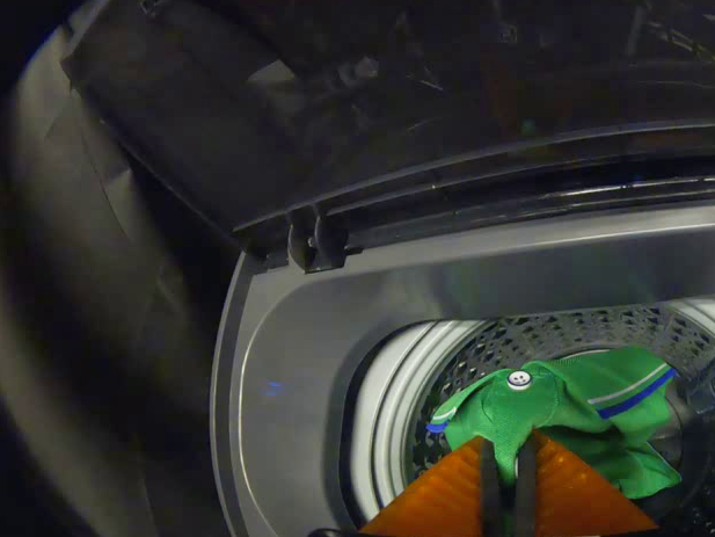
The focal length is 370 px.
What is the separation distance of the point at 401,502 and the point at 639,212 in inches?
5.81

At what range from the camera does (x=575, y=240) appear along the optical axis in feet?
0.410

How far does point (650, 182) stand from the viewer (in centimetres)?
11.3

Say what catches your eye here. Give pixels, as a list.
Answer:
- green garment (585, 408)

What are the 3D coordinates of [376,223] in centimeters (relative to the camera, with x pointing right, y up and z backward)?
(1.0, 2.8, -20.5)

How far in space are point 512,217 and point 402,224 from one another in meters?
0.061

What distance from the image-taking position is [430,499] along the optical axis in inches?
3.54

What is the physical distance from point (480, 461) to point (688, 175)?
15.5 cm

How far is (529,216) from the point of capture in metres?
0.145

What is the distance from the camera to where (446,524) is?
0.074 m

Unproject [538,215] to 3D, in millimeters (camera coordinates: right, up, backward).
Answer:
(75, 27, -143)

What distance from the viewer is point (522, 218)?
147 millimetres

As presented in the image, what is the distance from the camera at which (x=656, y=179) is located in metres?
0.111

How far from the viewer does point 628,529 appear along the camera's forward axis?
5.0cm
